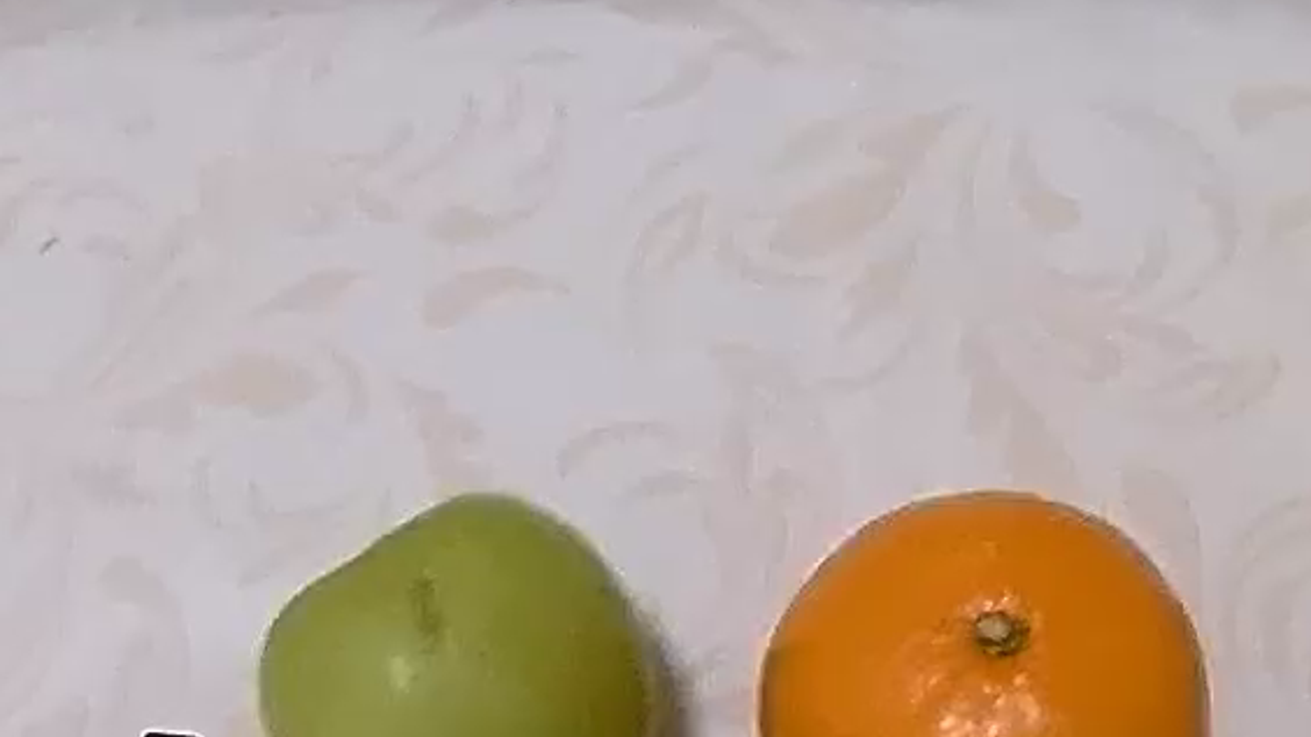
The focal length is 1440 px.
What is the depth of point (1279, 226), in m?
0.251
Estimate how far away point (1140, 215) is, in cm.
25.1
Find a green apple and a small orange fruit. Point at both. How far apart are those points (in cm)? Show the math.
Green apple: at (461, 705), depth ~ 16.2 cm
Small orange fruit: at (977, 705), depth ~ 16.1 cm
Offset in the image plane ~ 6.1 cm
Depth offset = 16.2 - 16.1 = 0.1 cm
Straight-line distance = sqrt(offset in the image plane**2 + depth offset**2) = sqrt(6.1**2 + 0.1**2) = 6.1 cm
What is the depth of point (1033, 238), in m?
0.248
